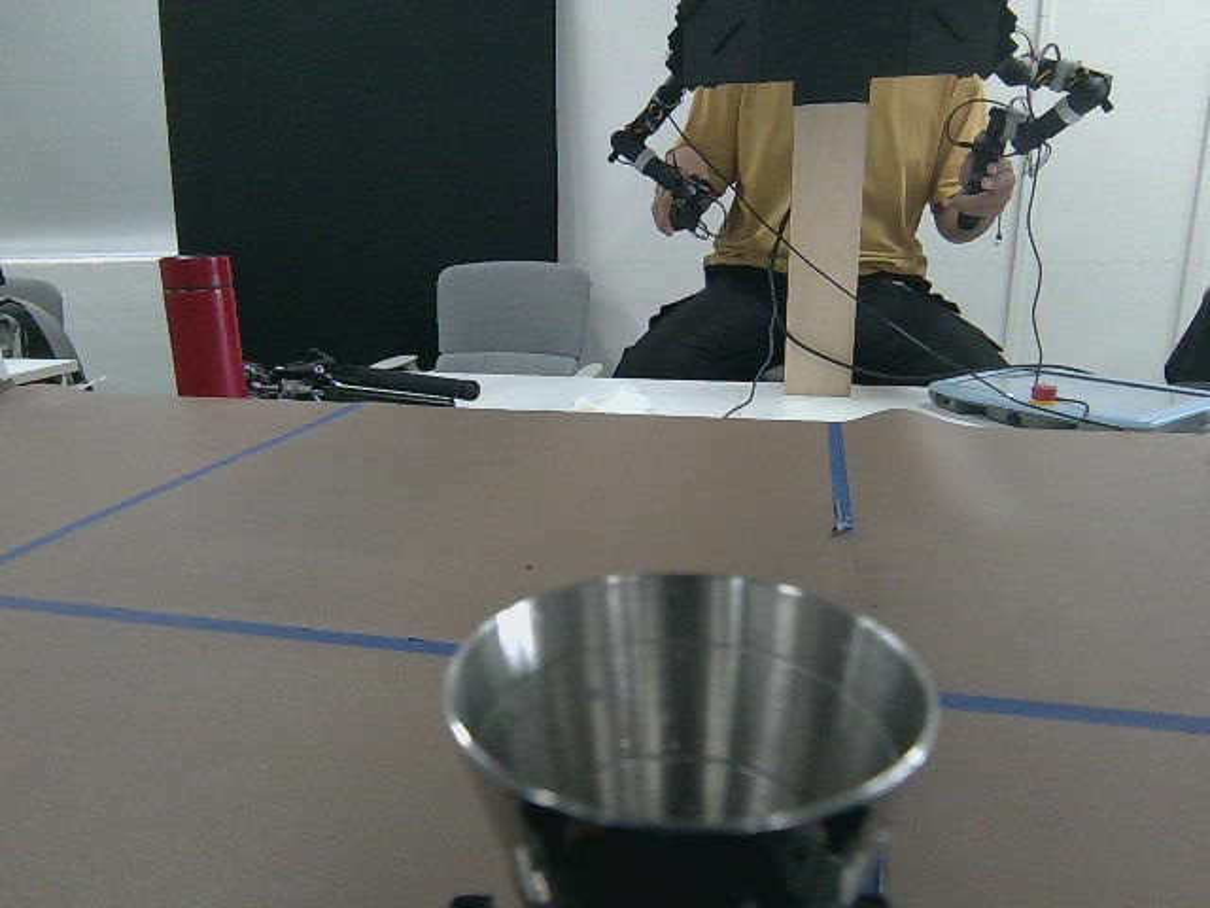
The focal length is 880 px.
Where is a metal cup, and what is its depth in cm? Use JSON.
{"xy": [683, 738], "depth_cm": 11.3}
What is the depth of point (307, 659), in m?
0.33
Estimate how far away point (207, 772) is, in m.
0.27
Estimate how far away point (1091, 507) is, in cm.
48.3
